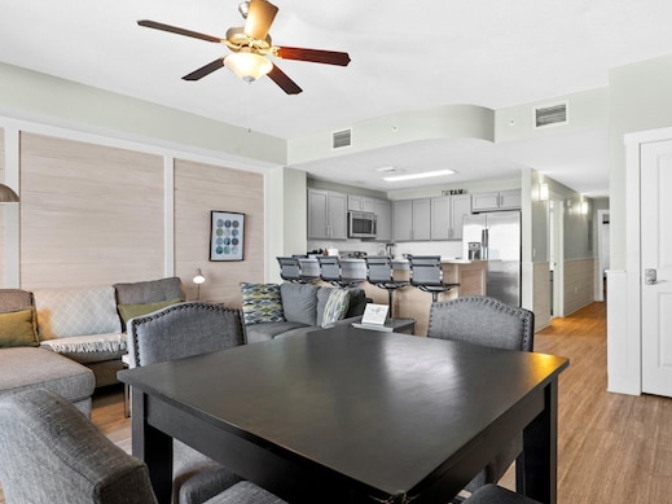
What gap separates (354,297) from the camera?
381 cm

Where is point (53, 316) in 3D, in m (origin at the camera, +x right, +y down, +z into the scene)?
(-2.36, 0.55, 3.67)

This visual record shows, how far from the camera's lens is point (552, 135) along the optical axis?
408 cm

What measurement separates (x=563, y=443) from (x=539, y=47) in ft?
8.92

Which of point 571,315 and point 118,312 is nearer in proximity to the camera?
point 118,312

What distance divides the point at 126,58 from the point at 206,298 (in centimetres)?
269

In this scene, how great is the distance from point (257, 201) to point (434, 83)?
2.90m

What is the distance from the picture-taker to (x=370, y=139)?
4803 millimetres

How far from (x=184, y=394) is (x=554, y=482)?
1.19 m

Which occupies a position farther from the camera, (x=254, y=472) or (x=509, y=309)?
(x=509, y=309)

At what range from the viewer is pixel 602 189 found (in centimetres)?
761

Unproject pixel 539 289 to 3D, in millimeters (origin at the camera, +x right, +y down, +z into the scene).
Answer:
(2897, 537, 5873)

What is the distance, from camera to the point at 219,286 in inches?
208

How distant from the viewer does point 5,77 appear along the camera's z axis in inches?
138

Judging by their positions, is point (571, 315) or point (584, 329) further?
point (571, 315)

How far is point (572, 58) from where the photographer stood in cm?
322

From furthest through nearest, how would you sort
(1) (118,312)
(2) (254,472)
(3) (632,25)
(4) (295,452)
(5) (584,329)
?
(5) (584,329) → (1) (118,312) → (3) (632,25) → (2) (254,472) → (4) (295,452)

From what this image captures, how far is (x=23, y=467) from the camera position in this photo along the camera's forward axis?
2.17ft

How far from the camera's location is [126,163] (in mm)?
4496

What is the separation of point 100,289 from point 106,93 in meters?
1.80

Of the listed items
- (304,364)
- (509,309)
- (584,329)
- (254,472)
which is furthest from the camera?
(584,329)

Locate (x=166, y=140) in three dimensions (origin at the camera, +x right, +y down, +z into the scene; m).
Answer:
(-1.74, -1.14, 4.47)

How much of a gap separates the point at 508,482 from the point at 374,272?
2875 millimetres
